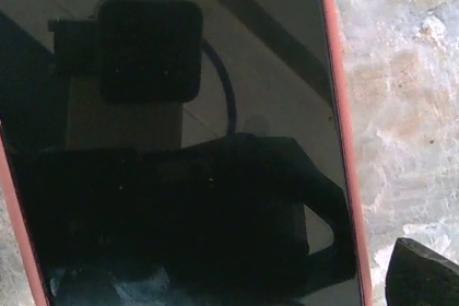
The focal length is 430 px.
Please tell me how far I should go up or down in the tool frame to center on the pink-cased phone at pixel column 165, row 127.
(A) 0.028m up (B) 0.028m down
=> A
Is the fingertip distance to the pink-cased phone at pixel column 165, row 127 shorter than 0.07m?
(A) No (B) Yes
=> B
